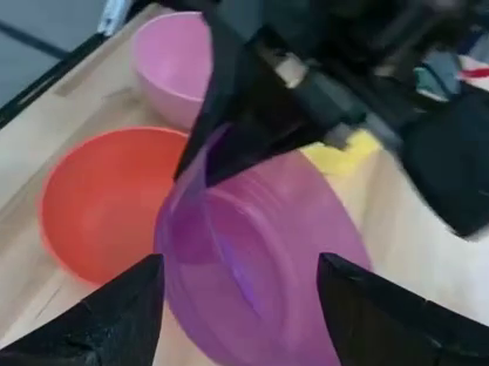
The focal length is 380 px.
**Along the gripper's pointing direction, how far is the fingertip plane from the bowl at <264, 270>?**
8.2 cm.

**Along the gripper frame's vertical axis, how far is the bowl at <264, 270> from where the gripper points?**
4.3 cm down.

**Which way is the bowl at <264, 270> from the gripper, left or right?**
Right.

